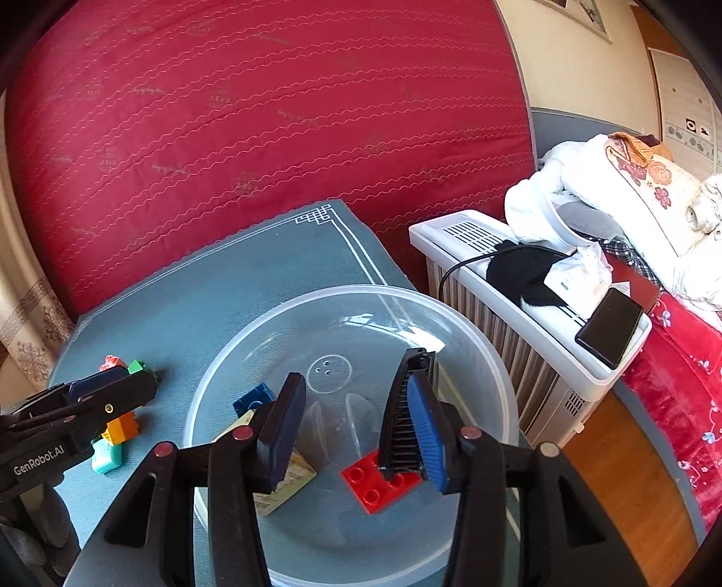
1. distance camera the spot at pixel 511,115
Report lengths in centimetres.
It's 63.6 cm away.
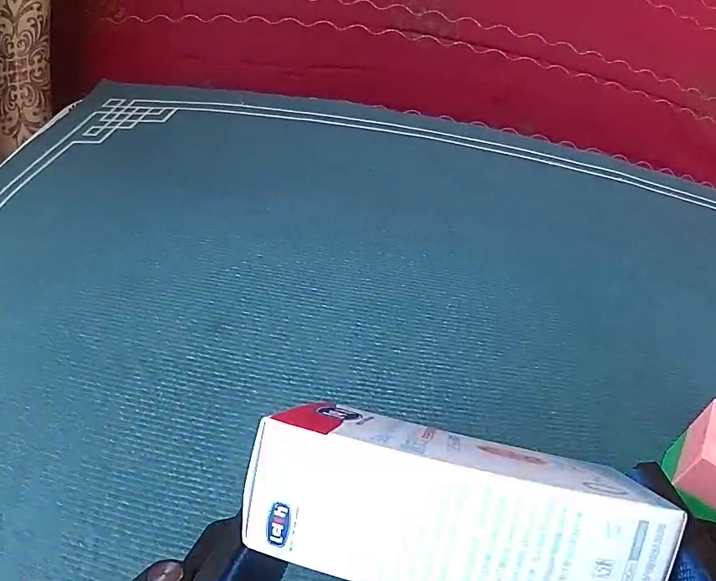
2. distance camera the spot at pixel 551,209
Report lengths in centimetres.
It's 32.5 cm away.
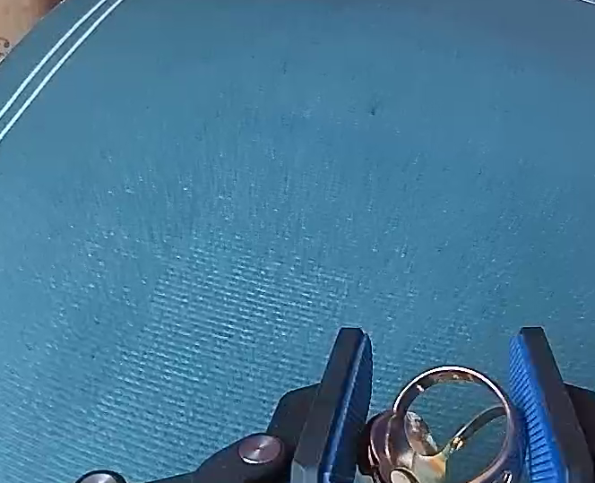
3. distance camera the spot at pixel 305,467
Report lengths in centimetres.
It's 7.8 cm away.
